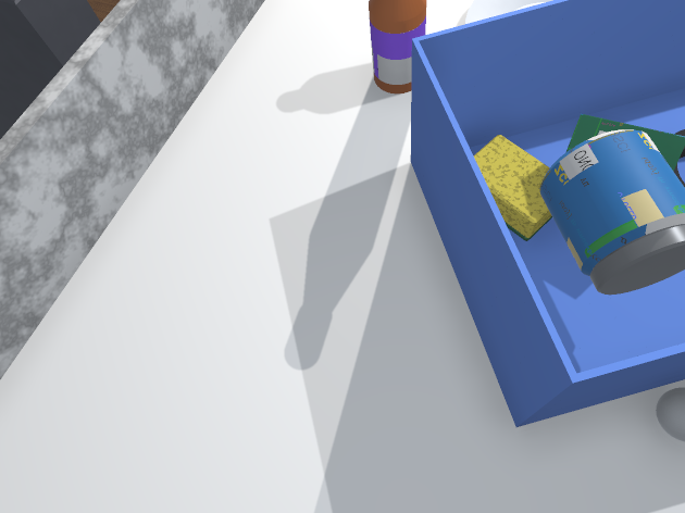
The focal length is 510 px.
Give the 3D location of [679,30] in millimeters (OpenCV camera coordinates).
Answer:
(327, -220, 495)

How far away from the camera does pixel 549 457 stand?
430 millimetres

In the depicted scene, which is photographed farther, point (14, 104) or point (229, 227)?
point (14, 104)

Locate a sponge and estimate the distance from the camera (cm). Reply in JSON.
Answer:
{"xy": [514, 185], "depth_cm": 50.2}

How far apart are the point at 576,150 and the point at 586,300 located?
168 mm

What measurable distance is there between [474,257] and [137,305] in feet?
1.145

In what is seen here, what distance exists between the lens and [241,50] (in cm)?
69.5

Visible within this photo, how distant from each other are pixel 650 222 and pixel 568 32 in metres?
0.217

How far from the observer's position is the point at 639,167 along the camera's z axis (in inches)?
14.09

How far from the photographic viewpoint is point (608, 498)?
1.350 ft

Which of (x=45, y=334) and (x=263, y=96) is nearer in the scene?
(x=45, y=334)

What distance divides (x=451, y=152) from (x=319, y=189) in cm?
20.7

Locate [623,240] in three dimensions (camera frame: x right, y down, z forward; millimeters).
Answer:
(193, -11, 349)

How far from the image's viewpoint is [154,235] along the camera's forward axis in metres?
0.575

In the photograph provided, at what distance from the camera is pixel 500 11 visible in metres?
0.661

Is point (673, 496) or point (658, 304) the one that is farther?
point (658, 304)

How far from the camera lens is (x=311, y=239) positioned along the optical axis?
1.805 ft

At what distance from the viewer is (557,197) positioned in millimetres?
394

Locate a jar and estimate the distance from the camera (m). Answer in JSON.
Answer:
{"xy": [621, 211], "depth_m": 0.351}
